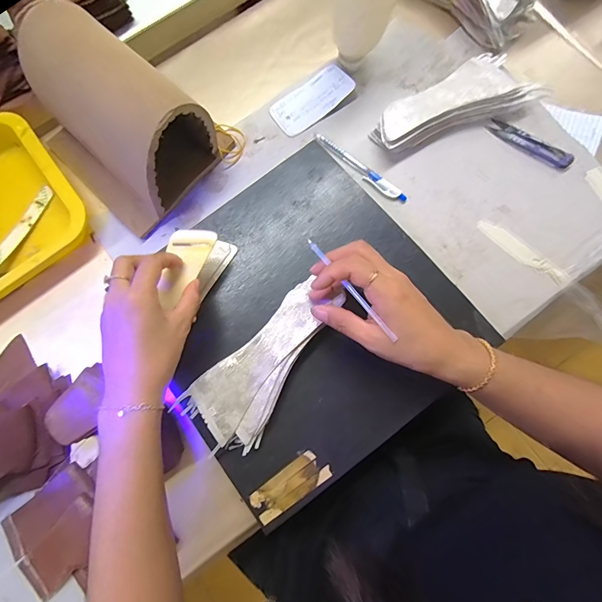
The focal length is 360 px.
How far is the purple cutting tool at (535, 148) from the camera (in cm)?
42.6
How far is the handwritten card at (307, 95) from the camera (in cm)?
45.1
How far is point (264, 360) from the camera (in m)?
0.34
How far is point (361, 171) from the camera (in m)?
0.42
